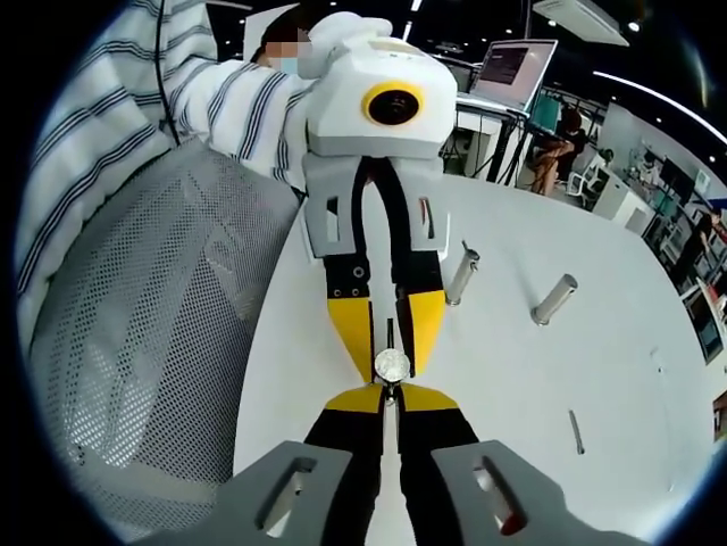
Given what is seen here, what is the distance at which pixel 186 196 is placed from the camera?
178 millimetres

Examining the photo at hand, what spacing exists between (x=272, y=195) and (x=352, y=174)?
0.219 metres

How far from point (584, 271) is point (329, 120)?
0.426 metres

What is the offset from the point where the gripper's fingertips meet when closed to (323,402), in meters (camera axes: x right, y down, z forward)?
(-0.046, 0.031, 0.035)

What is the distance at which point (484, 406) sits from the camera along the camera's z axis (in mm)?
163

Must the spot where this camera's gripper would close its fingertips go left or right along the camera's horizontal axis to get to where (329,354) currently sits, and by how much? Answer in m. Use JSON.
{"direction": "left", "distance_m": 0.044}

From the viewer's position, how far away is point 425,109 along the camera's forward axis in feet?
0.290

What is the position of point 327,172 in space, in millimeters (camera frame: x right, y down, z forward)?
(-28, -58, 121)

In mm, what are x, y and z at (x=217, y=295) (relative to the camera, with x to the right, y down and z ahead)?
(-162, 17, 203)

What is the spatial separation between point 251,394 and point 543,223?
509 mm

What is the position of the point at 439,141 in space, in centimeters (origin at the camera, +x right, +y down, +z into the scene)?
(3.2, -7.4, 11.3)

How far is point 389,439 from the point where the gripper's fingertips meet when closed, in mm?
56

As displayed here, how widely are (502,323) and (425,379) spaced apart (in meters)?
0.104

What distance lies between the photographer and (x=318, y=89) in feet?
0.274

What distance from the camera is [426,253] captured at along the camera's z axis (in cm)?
12.6

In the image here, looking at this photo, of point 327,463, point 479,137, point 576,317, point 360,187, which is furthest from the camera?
point 479,137

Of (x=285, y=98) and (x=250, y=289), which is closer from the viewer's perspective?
(x=285, y=98)

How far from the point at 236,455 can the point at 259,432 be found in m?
0.029

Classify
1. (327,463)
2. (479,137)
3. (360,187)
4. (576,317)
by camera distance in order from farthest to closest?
(479,137)
(576,317)
(360,187)
(327,463)

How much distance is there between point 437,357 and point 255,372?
154 mm

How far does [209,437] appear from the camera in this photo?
0.441 ft

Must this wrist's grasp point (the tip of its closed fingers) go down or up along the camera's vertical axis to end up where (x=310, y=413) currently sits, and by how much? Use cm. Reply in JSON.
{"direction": "down", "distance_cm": 3.8}

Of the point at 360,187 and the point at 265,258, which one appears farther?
the point at 265,258

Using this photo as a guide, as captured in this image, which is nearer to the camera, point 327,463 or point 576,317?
point 327,463

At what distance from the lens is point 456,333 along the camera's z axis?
0.210 m

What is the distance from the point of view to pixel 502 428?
150 mm

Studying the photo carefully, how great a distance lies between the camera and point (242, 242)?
24.3 cm
